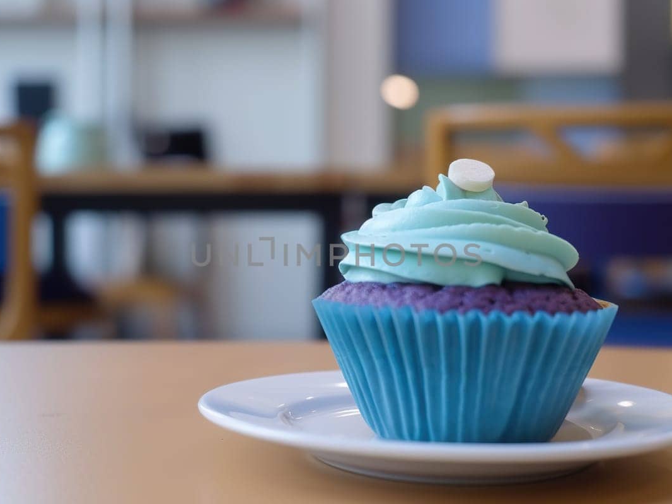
At what distance from the camera does the white plate rim at (460, 448) appear? Measure in centimetres. Use a full sentence.
The white plate rim at (460, 448) lies at roughly 38.4 cm from the camera.
How far back from the lens is the cupcake at (461, 316)? Measure in centimetres. Use a full sentence.
In this image, the depth of the cupcake at (461, 316) is roughly 41.8 cm.
Find the depth of pixel (455, 320). Measure in centimetres. Tell me briefly.
The camera depth at pixel (455, 320) is 42.0 cm.
Along the viewing direction, how far away is the blue cupcake liner at (464, 369)? Measure in centimetres. Use a full sentence.
The blue cupcake liner at (464, 369) is at a depth of 42.6 cm.
i need the depth for pixel (420, 262)
Measure in centimetres. Tell me briefly.
The distance between the lens and pixel (420, 262) is 43.9 cm.
Along the viewing direction, how far away is the teal frosting swirl at (457, 236)? Measure in centimetres. Use a full sentence.
The distance from the camera to the teal frosting swirl at (457, 236) comes out to 44.4 cm.
So is pixel (490, 279) further from the camera than 25 cm, would you say?
Yes.
